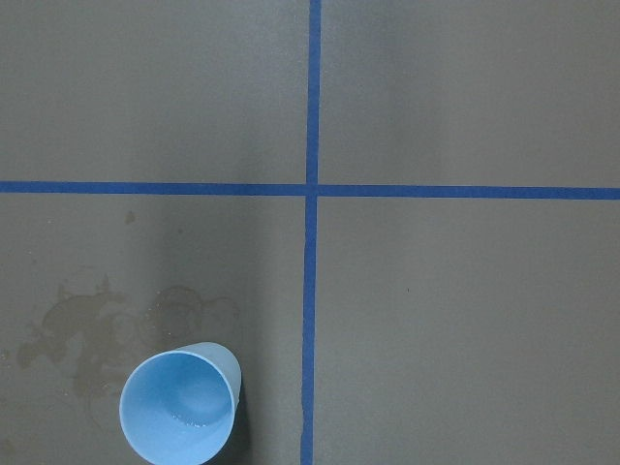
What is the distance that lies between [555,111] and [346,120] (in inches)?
7.07

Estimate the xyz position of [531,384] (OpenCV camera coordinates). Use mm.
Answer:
(186, 129, 376)

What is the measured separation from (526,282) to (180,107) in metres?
0.332

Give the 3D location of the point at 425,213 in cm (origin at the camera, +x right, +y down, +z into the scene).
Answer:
(9.9, -1.5, 38.2)

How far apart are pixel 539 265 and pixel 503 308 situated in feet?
0.155

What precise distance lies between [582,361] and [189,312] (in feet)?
1.101

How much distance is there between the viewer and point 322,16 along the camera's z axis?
1.275ft

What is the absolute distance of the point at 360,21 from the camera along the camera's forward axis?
38.8cm

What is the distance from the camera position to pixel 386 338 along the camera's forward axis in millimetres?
379

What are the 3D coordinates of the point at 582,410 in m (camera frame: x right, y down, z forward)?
(0.229, 0.151, 0.374)

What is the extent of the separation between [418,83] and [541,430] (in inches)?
12.28

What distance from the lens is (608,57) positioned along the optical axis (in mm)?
383

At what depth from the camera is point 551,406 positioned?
37.5cm

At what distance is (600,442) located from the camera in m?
0.373

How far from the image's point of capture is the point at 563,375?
1.232 ft

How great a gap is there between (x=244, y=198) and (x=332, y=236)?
0.083 m

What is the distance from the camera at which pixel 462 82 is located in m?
0.385

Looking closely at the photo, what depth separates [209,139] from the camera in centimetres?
38.7
